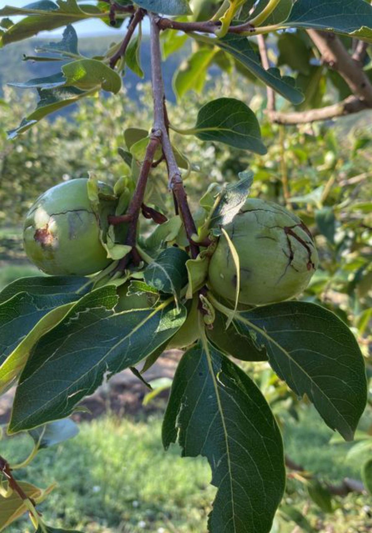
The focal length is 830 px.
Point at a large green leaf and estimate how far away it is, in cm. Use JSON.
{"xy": [87, 354], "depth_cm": 43.2}
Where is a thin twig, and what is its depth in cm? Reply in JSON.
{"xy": [164, 135], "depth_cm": 50.3}
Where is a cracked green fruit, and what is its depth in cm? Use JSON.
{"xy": [263, 255], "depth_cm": 45.4}
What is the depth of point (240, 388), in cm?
46.2
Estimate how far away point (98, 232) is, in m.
0.48
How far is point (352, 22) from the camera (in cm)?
51.9
